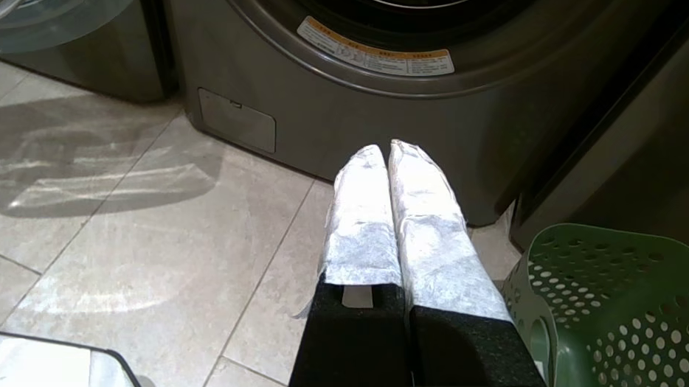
**Question:** Tell me by how much the spot at pixel (528, 235) is farther from the camera than the spot at pixel (603, 133).
**Answer:** 0.264 m

**Question:** Tell me by how much the spot at pixel (287, 96) is farther from the camera than the spot at pixel (115, 380).
**Answer:** 0.303 m

**Question:** Tell me by how much the spot at pixel (138, 54) is farther from the camera than the spot at pixel (541, 324).
**Answer:** 0.394 m

**Question:** what is distance of the spot at pixel (203, 332) to the camera
**Answer:** 0.821 m

**Question:** The spot at pixel (115, 380) to the spot at pixel (287, 96), how far?
**Answer:** 0.506 m

